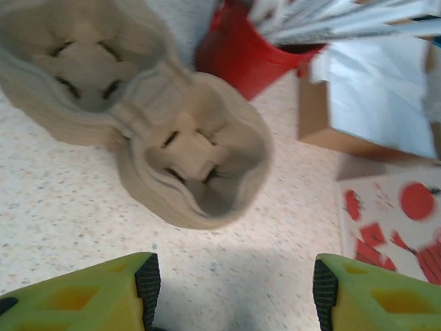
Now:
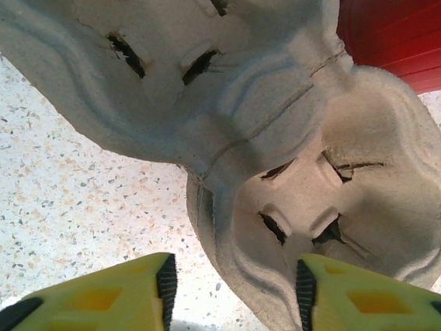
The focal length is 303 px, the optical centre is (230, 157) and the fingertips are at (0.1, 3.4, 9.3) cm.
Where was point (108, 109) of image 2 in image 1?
[67, 101]
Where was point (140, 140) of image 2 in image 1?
[86, 114]
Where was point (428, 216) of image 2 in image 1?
[256, 147]
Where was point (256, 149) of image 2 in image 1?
[147, 115]
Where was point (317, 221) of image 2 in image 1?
[202, 169]
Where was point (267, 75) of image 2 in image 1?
[146, 80]
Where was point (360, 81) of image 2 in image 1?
[195, 79]
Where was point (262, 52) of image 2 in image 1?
[143, 71]
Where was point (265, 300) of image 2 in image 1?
[169, 191]
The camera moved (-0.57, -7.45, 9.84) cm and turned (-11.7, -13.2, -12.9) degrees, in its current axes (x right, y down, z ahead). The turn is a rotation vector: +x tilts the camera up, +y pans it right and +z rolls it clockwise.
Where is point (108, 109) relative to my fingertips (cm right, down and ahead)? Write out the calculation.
Match in image 1: (67, 101)
Lens distortion: small
With the camera's turn undone = (67, 101) rotated by (11.7, 13.2, 12.9) degrees = (163, 14)
Disparity in y = 14 - 109 = -95 px
Pixels from centre = 14 - 157 = -143 px
Depth = (focal length * move down - pixels from centre * move ahead) / disparity = (303 * (-7.45) - (-143) * 9.84) / (-95) = (-2257.35 - (-1407.12)) / (-95) = -850.23 / (-95) = 8.9 cm
Right of the camera = (x - centre x) * depth / focal length = (108 - 230) * 8.9 / 303 = -3.6 cm
Down from the camera = (y - centre y) * depth / focal length = (109 - 157) * 8.9 / 303 = -1.4 cm
From the fingertips = (right, down, depth) - fingertips = (-3.6, -1.4, 8.9) - (0.1, 3.4, 9.3) = (-3.7, -4.8, -0.4) cm
Between the fingers? no
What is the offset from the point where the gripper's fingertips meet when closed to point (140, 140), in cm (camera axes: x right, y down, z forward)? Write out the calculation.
Match in image 1: (86, 114)
Lens distortion: small
With the camera's turn undone = (86, 114) rotated by (11.7, 13.2, 12.9) degrees = (178, 31)
Disparity in y = 31 - 140 = -109 px
Pixels from centre = 31 - 157 = -126 px
Depth = (focal length * move down - pixels from centre * move ahead) / disparity = (303 * (-7.45) - (-126) * 9.84) / (-109) = (-2257.35 - (-1239.84)) / (-109) = -1017.51 / (-109) = 9.3 cm
Right of the camera = (x - centre x) * depth / focal length = (140 - 230) * 9.3 / 303 = -2.8 cm
Down from the camera = (y - centre y) * depth / focal length = (140 - 157) * 9.3 / 303 = -0.5 cm
From the fingertips = (right, down, depth) - fingertips = (-2.8, -0.5, 9.3) - (0.1, 3.4, 9.3) = (-2.9, -3.9, 0.0) cm
Between the fingers? no
